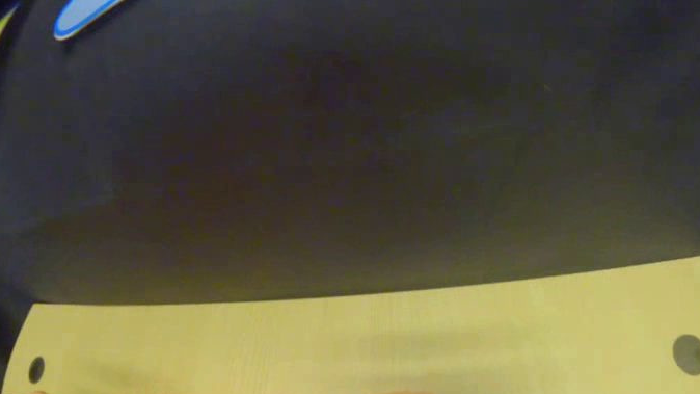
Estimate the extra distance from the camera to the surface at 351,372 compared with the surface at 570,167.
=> approx. 43 mm
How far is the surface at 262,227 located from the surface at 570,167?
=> approx. 244 mm
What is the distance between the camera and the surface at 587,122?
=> approx. 182 mm
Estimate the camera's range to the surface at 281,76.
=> approx. 182 mm
